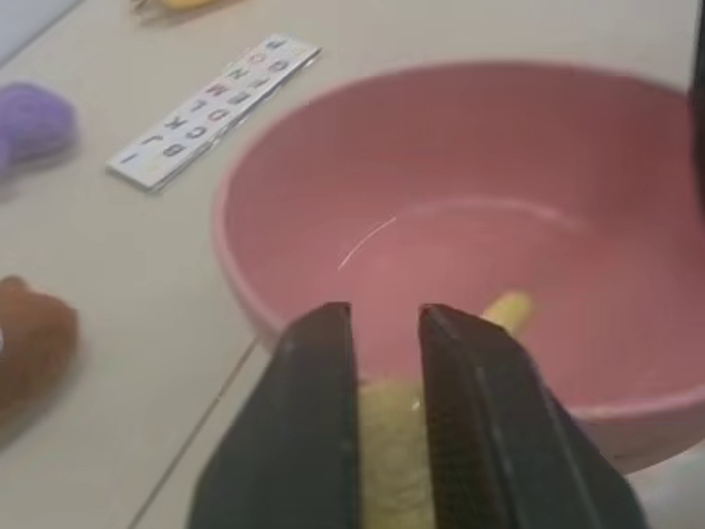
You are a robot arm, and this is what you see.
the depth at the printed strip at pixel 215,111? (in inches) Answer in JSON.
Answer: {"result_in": 21.4}
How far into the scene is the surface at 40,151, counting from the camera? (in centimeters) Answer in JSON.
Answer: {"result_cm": 52.9}
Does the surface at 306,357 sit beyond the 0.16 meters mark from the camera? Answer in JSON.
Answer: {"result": false}
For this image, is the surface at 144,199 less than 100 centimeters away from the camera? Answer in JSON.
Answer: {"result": true}
